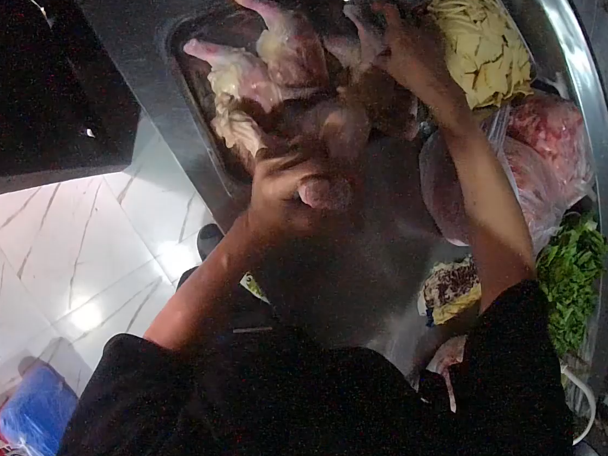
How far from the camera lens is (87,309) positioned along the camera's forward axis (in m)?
1.19

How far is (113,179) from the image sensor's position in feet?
3.64

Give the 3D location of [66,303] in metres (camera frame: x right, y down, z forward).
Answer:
(-1.023, 0.322, 1.160)

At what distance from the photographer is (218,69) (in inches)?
15.21

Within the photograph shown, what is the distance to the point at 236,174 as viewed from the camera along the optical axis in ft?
1.33

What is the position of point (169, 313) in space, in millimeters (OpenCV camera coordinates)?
(-146, 94, 338)

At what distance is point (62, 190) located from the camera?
1055mm

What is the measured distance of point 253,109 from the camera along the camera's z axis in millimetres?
402

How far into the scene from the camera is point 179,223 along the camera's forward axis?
121.7 cm

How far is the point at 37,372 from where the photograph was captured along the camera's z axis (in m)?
1.10

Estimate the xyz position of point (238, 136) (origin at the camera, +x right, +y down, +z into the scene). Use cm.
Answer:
(-6.9, -10.1, 35.0)

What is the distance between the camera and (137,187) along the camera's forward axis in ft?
3.75
